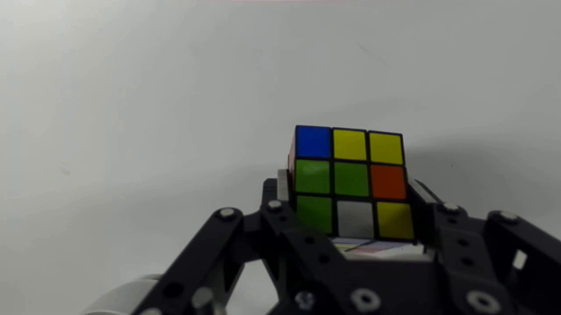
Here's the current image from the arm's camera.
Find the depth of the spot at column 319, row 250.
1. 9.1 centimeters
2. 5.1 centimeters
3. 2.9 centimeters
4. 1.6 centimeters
1
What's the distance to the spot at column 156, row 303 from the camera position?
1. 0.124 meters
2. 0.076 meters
2
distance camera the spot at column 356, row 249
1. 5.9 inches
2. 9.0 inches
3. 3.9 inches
1
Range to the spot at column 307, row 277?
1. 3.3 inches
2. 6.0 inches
1
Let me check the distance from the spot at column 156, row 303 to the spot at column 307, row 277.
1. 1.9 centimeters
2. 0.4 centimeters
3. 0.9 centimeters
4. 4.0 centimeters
4
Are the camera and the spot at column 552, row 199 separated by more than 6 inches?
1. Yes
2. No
1
